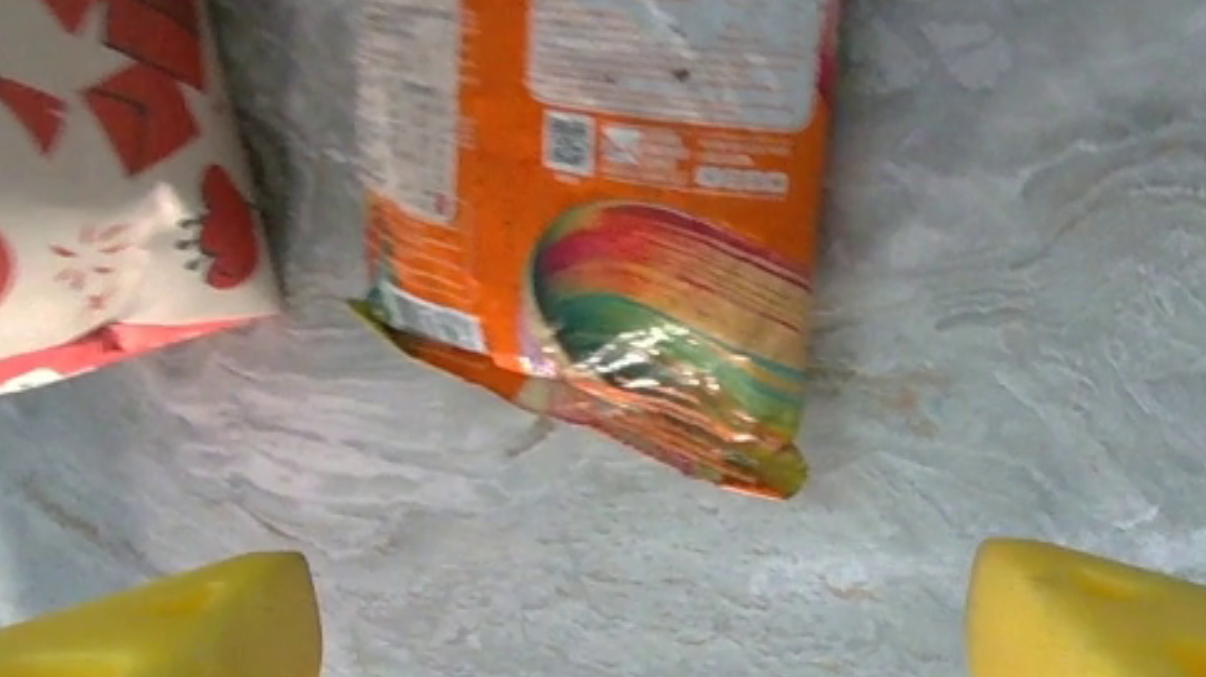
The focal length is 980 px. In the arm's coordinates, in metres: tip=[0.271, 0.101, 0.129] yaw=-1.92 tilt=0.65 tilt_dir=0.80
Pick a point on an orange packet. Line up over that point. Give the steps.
Orange packet: pixel (630, 48)
Going straight down, the gripper lands at: (983, 308)
Gap right in the picture: about -0.060 m
Gap up in the picture: about 0.050 m
Picture right, in the arm's axes = (cos(yaw), sin(yaw)) = (cos(-1.92), sin(-1.92)) = (-0.342, -0.940)
Picture up, in the arm's axes = (-sin(yaw), cos(yaw)) = (0.940, -0.342)
Move = gap right * picture right + gap up * picture up = -0.060 * (-0.342, -0.940) + 0.050 * (0.940, -0.342) = (0.068, 0.039) m
Goal = tip + move = (0.271, 0.101) + (0.068, 0.039) = (0.339, 0.140) m
Length of the move = sqrt(0.068^2 + 0.039^2) = 0.078 m
Already lined up (within 0.02 m)? 0.078 >= 0.02, so no
